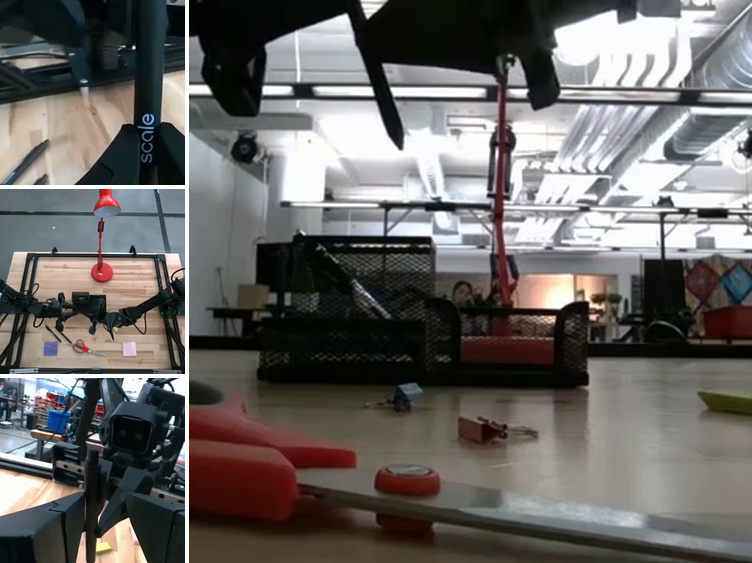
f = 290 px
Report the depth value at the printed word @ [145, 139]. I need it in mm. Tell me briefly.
About 94 millimeters from the camera.
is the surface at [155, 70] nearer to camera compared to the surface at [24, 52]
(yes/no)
Yes.
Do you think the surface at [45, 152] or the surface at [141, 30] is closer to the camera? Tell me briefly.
The surface at [141, 30], it seems.
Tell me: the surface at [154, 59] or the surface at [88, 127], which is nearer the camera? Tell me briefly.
Closer: the surface at [154, 59]
